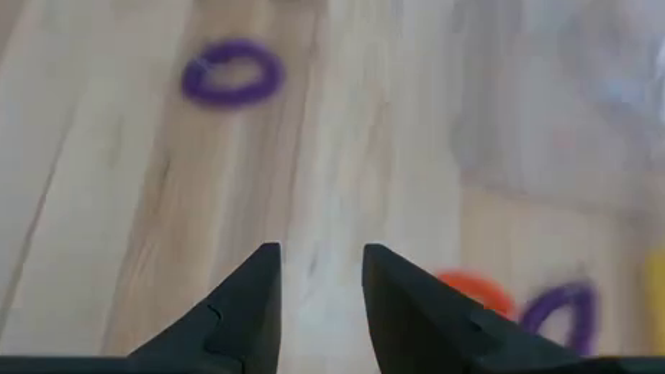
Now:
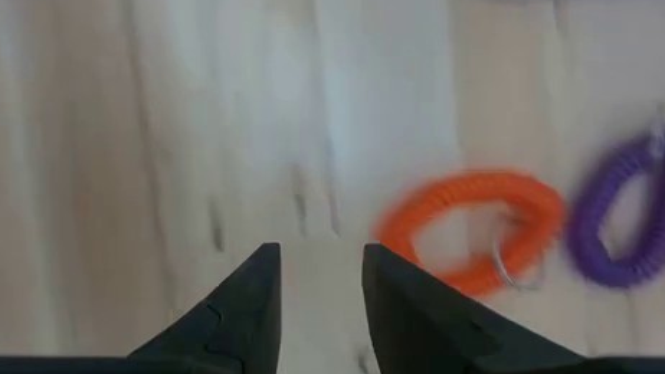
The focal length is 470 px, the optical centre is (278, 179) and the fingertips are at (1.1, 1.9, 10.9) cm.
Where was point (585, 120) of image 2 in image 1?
[533, 262]
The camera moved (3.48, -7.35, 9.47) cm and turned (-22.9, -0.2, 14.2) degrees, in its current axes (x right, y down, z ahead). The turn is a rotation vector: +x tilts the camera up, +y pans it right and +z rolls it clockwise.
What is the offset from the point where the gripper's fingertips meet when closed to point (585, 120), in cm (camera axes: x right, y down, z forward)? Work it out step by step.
Match in image 1: (533, 262)
Lens distortion: small
With the camera's turn undone = (533, 262) rotated by (22.9, 0.2, -14.2) degrees = (534, 4)
Parallax in y = 4 - 120 = -116 px
Pixels from centre = 4 - 179 = -175 px
Depth = (focal length · move down - pixels from centre · move ahead) / parallax = (470 · (-7.35) - (-175) · 9.47) / (-116) = (-3454.5 - (-1657.25)) / (-116) = -1797.25 / (-116) = 15.5 cm
Right of the camera ≈ 10.3 cm
Down from the camera ≈ -2.0 cm
Offset = (right, down, depth) - fingertips = (10.3, -2.0, 15.5) - (1.1, 1.9, 10.9) = (9.2, -3.9, 4.6) cm
Between the fingers? no
